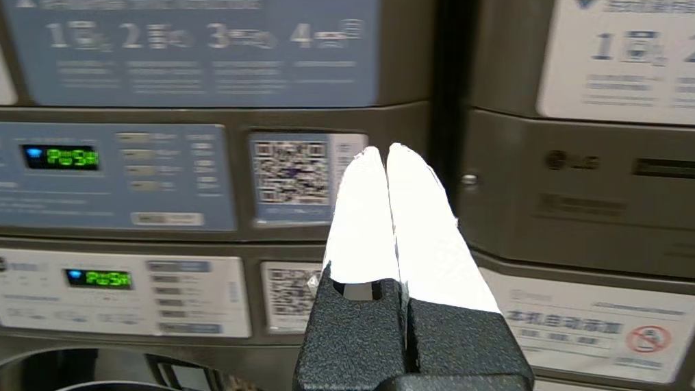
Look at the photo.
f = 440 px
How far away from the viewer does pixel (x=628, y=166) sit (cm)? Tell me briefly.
33.7 centimetres from the camera.

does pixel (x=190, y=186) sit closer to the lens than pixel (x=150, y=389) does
Yes

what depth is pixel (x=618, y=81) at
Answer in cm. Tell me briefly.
Around 31.1 centimetres.

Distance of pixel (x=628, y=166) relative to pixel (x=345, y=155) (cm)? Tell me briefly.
About 22.2 centimetres apart.

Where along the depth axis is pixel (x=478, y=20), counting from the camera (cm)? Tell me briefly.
Somewhere near 33.9 centimetres.

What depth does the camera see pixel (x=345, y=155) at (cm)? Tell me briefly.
Depth: 38.7 centimetres.

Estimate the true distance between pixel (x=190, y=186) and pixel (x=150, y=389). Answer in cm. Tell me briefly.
Estimated: 30.6 centimetres.

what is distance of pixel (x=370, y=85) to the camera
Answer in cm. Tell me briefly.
35.8 centimetres or so.

